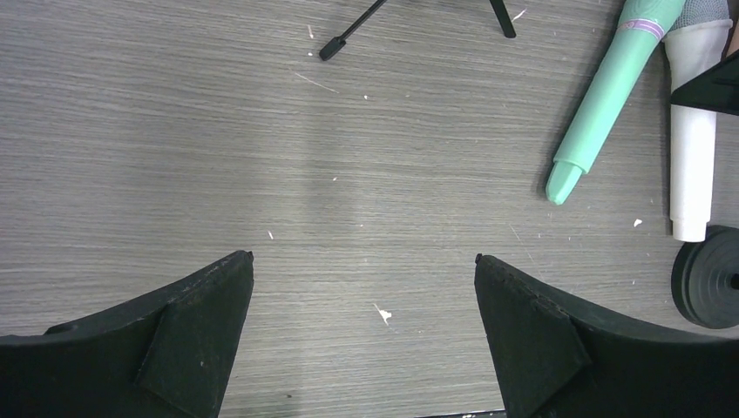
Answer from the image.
Query: If I wanted my jaws lined up with the white microphone located at (696, 37), how far would I slide sideways? Use mm. Reply in plain English.
Result: About 300 millimetres to the right.
Query: If I wanted my jaws lined up with the mint green microphone located at (593, 131), how far would I slide sideways? Use mm. Reply in plain English.
Result: About 200 millimetres to the right.
Query: Is the white microphone located at (696, 37) still farther away than 380 millimetres along the line the tool tip is pointing?
Result: No
